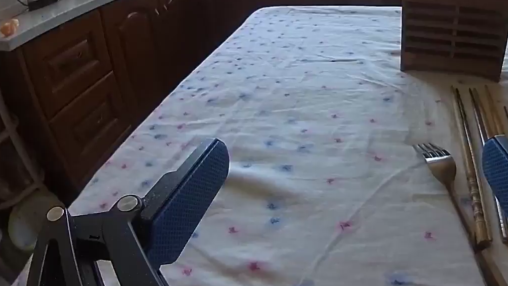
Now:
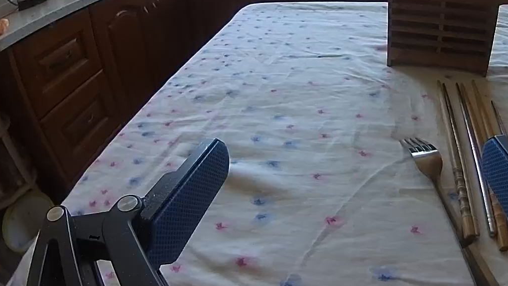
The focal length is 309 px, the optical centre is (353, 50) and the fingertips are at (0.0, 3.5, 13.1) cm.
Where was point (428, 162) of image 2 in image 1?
[441, 167]
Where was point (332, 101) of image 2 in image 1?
[345, 105]
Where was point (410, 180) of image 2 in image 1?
[424, 185]
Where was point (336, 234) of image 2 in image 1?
[349, 239]
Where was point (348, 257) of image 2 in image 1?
[360, 262]
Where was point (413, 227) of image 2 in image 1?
[426, 233]
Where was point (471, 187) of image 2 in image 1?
[484, 192]
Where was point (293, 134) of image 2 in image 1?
[306, 138]
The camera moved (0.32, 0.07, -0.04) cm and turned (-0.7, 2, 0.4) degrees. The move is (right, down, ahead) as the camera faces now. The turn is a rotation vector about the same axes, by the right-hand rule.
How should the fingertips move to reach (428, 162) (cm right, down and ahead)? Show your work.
Match in image 1: (441, 167)
Lens distortion: too large to triangulate
Depth by eye ≈ 22.5 cm
Right of the camera ≈ 5.9 cm
Down from the camera ≈ 8.8 cm
From the fingertips = (right, down, depth) - fingertips = (5.9, 8.8, 22.5) - (0.0, 3.5, 13.1) = (5.9, 5.3, 9.4) cm
Between the fingers? no
